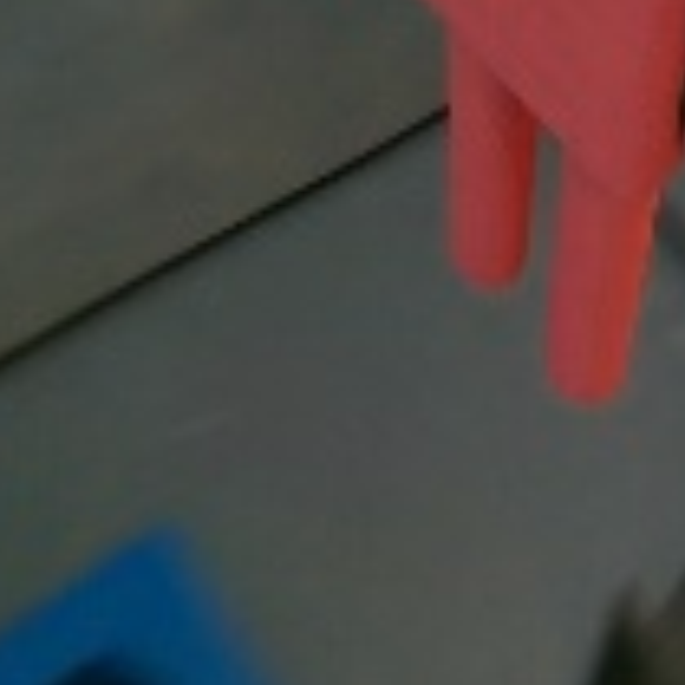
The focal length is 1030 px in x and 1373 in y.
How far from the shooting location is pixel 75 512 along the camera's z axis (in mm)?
451

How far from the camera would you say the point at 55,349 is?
0.494m

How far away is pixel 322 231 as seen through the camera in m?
0.551

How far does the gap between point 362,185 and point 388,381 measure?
4.23 inches

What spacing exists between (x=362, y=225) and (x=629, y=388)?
157mm

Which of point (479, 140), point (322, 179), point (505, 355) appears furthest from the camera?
point (322, 179)

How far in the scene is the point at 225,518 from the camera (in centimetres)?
45.5

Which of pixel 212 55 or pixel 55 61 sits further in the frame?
pixel 212 55

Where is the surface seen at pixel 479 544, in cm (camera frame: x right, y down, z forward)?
(6.1, 6.6, 45.8)

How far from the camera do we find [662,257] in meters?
0.569

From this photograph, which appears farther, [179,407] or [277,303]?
[277,303]

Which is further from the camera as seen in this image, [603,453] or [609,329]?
[603,453]

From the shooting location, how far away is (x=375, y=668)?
16.68 inches

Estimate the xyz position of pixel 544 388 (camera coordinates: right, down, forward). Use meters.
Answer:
(0.101, 0.017, 0.508)

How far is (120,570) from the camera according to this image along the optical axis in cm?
38.0

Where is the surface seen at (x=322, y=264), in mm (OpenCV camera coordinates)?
(-9, -31, 539)

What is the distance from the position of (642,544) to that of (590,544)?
0.082ft

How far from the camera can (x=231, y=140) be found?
53.4 centimetres

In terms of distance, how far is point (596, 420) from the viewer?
50.0cm

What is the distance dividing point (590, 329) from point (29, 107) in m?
0.367

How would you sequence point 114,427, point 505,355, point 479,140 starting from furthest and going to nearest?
point 505,355
point 114,427
point 479,140

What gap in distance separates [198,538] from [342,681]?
0.250 ft

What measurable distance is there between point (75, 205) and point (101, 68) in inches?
1.96
